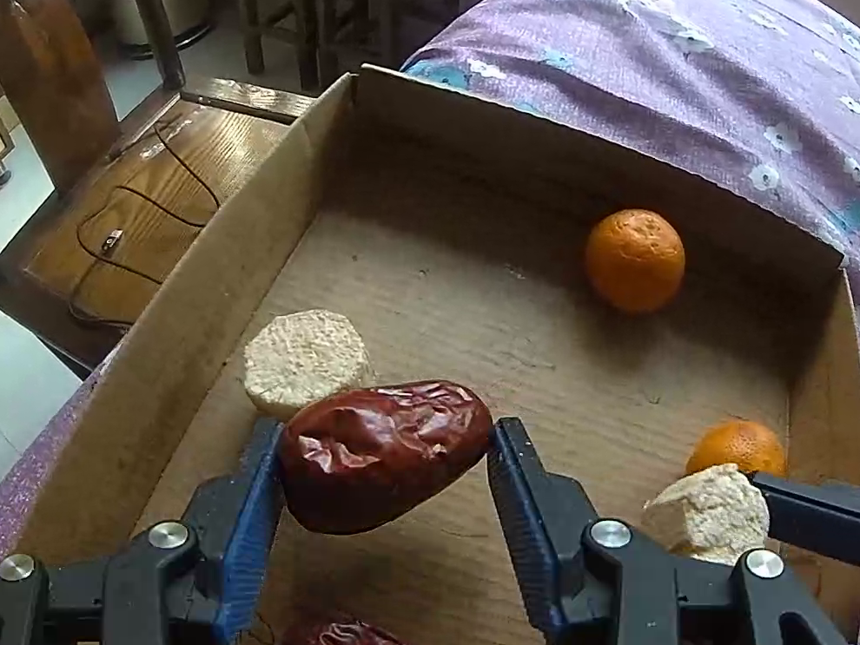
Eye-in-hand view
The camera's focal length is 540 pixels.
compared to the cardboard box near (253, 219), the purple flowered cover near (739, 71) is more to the right in this shot.
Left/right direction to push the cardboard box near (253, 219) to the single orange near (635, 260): right.
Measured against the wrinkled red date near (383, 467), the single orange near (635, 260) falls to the right in the image.
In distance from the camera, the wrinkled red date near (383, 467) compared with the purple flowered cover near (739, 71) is closer.
